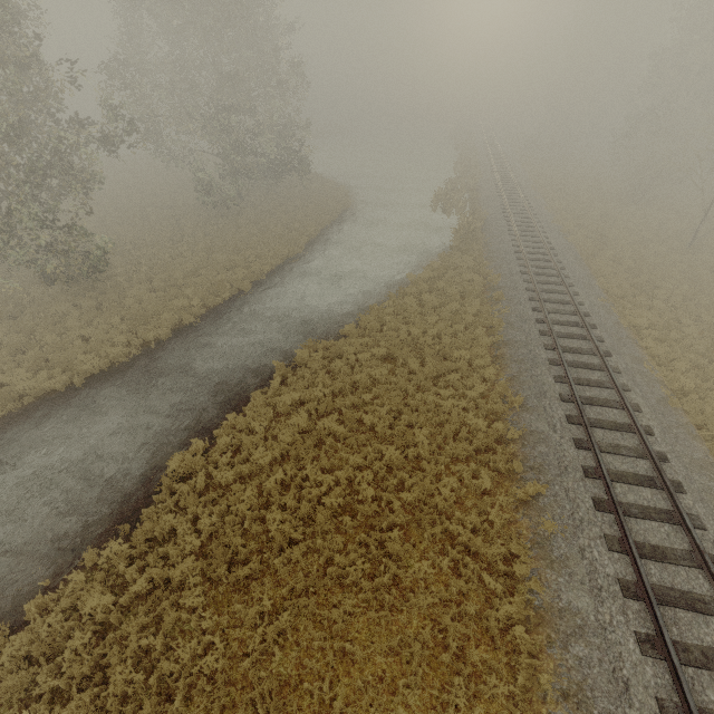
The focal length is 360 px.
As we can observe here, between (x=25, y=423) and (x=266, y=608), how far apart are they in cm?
1130

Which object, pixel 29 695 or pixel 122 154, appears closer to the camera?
pixel 29 695

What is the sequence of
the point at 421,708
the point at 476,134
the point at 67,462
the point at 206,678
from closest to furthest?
the point at 421,708
the point at 206,678
the point at 67,462
the point at 476,134

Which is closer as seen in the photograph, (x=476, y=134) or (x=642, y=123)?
(x=642, y=123)

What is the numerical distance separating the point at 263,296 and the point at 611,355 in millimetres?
16499

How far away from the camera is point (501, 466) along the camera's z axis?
34.6 ft

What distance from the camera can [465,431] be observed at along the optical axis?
39.0ft

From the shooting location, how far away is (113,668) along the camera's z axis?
23.9ft

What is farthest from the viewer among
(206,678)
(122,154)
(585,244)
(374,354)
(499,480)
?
(122,154)

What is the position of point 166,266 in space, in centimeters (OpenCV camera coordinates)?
(-1141, -546, 2142)

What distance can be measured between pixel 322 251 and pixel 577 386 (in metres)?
17.5

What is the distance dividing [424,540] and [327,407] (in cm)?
532

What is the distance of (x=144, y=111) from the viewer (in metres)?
23.9

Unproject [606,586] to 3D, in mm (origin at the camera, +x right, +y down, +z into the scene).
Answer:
(5530, 5085, 7918)

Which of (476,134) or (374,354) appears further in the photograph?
(476,134)

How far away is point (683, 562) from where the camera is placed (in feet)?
26.9

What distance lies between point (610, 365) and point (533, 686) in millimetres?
10958

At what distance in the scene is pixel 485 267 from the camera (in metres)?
21.4

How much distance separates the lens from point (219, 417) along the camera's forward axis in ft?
41.9

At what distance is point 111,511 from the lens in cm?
1010

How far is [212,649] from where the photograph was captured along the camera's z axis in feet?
25.1

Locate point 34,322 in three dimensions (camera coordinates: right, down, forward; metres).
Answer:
(-15.34, -1.62, 16.95)

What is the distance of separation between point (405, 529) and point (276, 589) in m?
3.52
